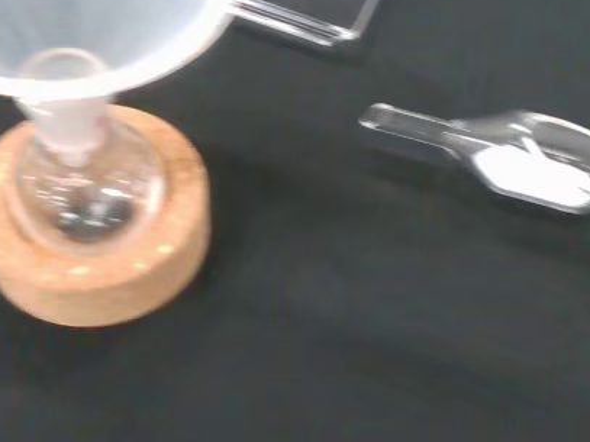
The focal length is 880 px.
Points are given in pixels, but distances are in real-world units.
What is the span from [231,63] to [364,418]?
0.548 ft

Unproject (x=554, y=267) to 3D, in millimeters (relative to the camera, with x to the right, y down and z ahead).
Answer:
(103, 19, 346)

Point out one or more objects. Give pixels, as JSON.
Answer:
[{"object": "small round glass flask", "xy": [76, 176]}]

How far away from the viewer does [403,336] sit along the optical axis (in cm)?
32.5

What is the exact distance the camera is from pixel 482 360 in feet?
1.060

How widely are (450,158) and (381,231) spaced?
0.048 meters

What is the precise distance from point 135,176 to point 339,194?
3.49 inches

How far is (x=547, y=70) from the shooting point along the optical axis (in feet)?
1.314

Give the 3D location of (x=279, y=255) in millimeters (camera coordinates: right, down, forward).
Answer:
(-6, 13, 340)

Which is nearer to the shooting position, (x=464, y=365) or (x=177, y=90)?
(x=464, y=365)

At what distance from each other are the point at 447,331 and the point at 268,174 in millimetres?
95

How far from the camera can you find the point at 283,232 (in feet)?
1.132

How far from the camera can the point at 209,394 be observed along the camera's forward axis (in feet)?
1.015

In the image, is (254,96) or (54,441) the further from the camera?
(254,96)

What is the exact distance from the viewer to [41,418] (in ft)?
0.992

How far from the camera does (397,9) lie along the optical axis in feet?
1.354

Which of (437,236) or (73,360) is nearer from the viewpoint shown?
(73,360)

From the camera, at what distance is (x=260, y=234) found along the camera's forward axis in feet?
1.128
